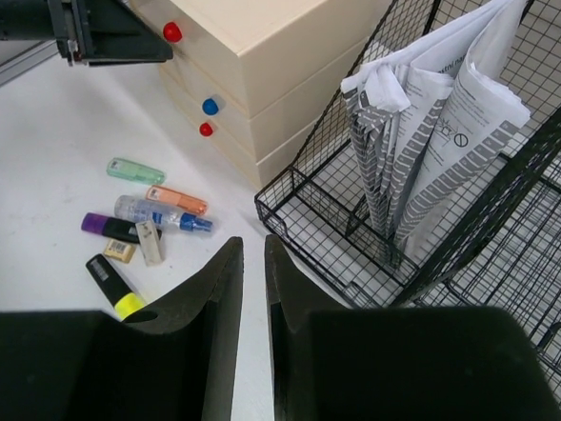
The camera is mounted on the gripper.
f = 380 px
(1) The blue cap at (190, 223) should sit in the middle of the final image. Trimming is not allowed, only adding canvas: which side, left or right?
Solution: left
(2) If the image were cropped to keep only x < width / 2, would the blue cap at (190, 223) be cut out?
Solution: no
